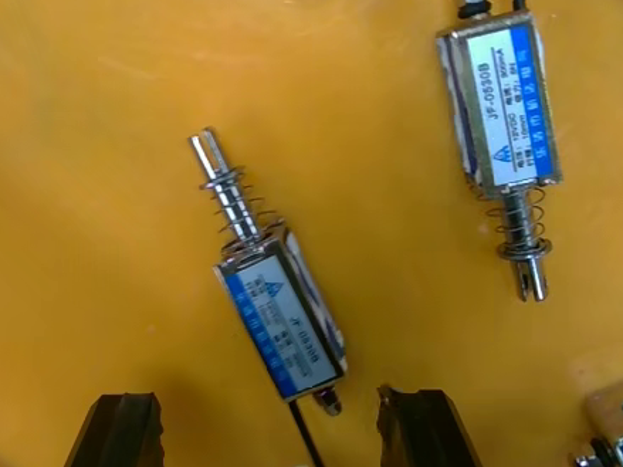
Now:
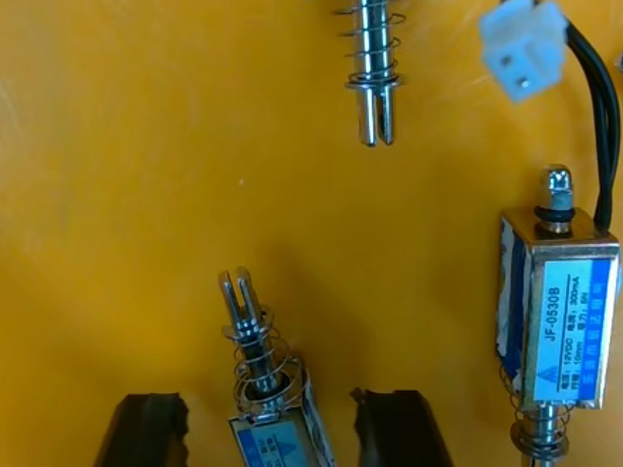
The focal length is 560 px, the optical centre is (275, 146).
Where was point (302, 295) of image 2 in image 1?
[272, 154]
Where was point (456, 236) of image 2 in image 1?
[400, 68]
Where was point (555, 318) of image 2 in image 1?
[492, 95]
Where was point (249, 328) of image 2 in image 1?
[221, 177]
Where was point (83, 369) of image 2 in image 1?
[84, 269]
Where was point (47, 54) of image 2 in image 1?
out of view
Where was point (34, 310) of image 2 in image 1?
[33, 215]
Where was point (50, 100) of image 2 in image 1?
[24, 11]
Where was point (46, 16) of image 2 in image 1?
out of view
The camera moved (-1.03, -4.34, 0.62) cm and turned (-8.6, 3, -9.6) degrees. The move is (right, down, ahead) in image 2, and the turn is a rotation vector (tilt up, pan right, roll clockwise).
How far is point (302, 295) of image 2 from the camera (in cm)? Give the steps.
Same point in image 1: (272, 154)
Lens distortion: small
Without the rotation = (272, 154) rotated by (8.6, -3, 9.6) degrees = (248, 67)
Shift in y = 67 − 295 = -228 px
Pixels from centre = 67 − 146 = -79 px
Depth = (focal length × move down − pixels from centre × move ahead) / shift = (560 × (-4.34) − (-79) × 0.62) / (-228) = (-2430.4 − (-48.98)) / (-228) = -2381.42 / (-228) = 10.4 cm
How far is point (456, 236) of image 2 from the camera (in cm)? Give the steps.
Same point in image 1: (400, 68)
Lens distortion: small
Without the rotation = (400, 68) rotated by (8.6, -3, 9.6) degrees = (391, 2)
Shift in y = 2 − 236 = -234 px
Pixels from centre = 2 − 146 = -144 px
Depth = (focal length × move down − pixels from centre × move ahead) / shift = (560 × (-4.34) − (-144) × 0.62) / (-234) = (-2430.4 − (-89.28)) / (-234) = -2341.12 / (-234) = 10.0 cm
